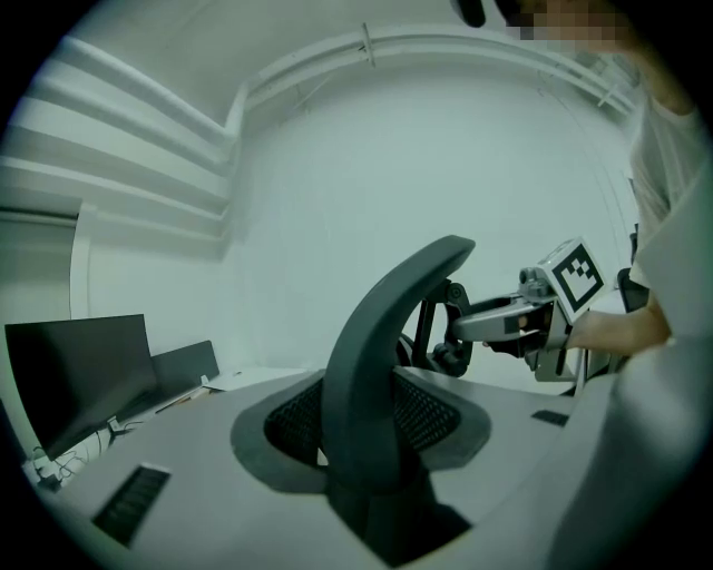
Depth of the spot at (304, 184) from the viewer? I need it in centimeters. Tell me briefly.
That's 103.0 cm.
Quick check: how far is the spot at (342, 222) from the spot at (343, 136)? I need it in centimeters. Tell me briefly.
Roughly 66.6 cm in a straight line.
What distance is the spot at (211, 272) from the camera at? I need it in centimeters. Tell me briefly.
Estimated at 102.9 cm.
